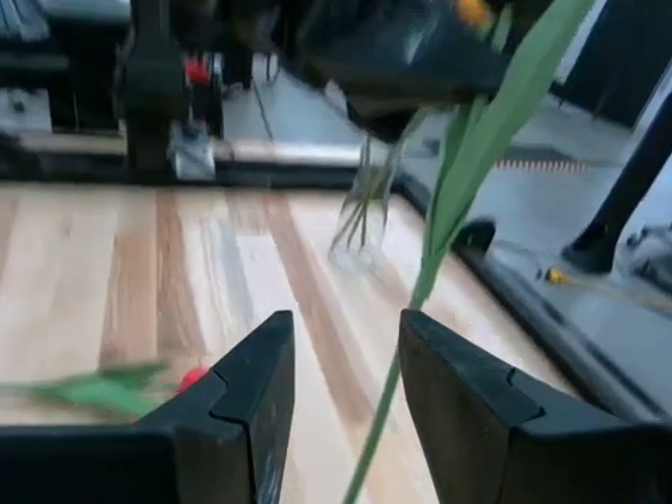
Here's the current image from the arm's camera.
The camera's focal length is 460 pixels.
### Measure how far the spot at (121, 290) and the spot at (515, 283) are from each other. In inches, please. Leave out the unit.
16.6

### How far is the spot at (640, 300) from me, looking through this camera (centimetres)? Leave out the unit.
233.3

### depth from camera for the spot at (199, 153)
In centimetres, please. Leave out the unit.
63.0

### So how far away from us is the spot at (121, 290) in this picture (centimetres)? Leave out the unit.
40.6

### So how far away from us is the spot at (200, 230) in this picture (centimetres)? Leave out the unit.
51.6

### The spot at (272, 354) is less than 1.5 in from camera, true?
no

